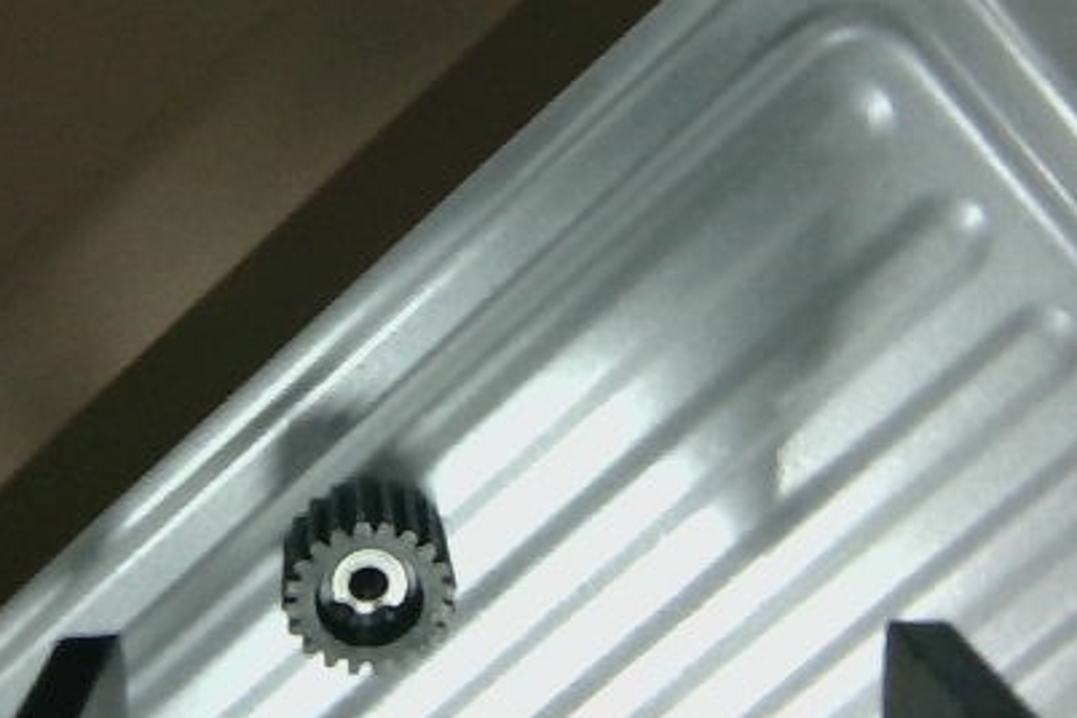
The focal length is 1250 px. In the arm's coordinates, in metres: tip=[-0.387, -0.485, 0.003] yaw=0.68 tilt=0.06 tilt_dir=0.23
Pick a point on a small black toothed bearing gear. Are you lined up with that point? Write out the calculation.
Small black toothed bearing gear: at (365, 585)
Going straight down, the gripper lands at: (490, 633)
Error right in the image: about -0.017 m
Error up in the image: about 0.011 m
Image right, in the arm's axes = (cos(yaw), sin(yaw)) = (cos(0.68), sin(0.68)) = (0.778, 0.629)
Image up, in the arm's axes = (-sin(yaw), cos(yaw)) = (-0.629, 0.778)
Move = error right * image right + error up * image up = -0.017 * (0.778, 0.629) + 0.011 * (-0.629, 0.778) = (-0.020, -0.002) m
New position = tip + move = (-0.387, -0.485) + (-0.020, -0.002) = (-0.407, -0.487) m
Distance to move = sqrt((-0.020)^2 + (-0.002)^2) = 0.02010 m
Lined up (within 0.02 m)? 0.02010 >= 0.02, so no
